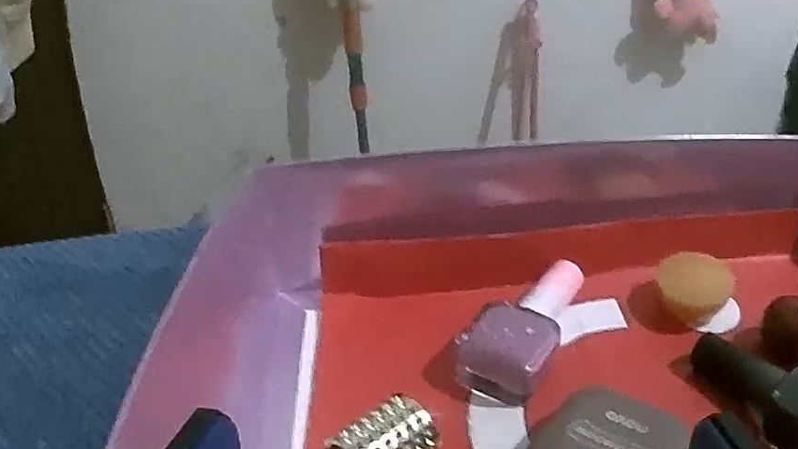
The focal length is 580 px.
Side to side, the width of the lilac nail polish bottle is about 1.3 in.
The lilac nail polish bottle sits 8.3 in from the camera.
